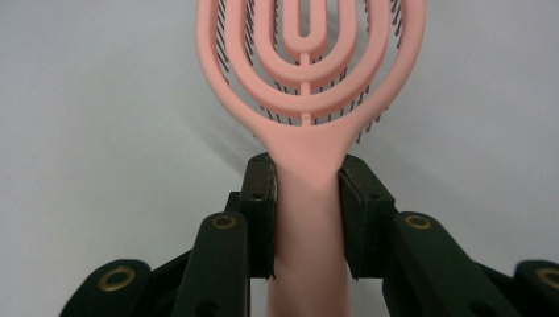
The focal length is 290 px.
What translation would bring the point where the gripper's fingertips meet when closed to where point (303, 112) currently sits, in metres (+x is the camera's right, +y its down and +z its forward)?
(-0.001, -0.020, -0.024)

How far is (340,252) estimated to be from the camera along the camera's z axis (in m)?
0.082

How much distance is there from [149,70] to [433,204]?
0.163 meters

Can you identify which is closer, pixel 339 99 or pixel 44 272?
pixel 339 99

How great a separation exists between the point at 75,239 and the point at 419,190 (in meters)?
0.162

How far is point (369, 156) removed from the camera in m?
0.137

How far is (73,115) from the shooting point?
157 mm

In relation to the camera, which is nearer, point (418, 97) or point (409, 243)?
point (409, 243)

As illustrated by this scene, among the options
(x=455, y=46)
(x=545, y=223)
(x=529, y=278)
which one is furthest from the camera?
(x=455, y=46)

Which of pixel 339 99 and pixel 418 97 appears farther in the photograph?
pixel 418 97

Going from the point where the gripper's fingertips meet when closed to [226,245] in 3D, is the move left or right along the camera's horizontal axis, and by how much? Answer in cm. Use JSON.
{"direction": "left", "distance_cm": 2.0}

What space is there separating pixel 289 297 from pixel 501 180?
0.113 m

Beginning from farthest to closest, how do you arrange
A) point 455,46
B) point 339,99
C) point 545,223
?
point 455,46, point 545,223, point 339,99

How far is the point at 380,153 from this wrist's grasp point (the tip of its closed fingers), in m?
0.048

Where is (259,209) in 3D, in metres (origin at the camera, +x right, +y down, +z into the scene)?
(-0.005, 0.013, 0.073)

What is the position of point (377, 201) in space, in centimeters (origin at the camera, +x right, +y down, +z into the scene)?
(2.4, 1.0, 6.9)

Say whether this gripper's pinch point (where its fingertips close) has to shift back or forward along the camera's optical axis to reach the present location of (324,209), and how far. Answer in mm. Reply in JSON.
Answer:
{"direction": "back", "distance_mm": 28}

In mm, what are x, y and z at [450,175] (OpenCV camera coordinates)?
(79, 8, 131)

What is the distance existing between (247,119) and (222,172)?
0.181ft

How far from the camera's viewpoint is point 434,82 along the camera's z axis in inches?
5.80

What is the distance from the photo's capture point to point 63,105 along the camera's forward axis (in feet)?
0.525

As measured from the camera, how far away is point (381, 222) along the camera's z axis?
0.070m

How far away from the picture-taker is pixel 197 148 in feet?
0.476

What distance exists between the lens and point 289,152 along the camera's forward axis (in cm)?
8.9

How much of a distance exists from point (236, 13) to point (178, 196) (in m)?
0.087

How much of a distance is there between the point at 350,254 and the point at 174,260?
4.6cm

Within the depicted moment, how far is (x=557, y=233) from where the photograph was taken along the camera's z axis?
12.0 cm
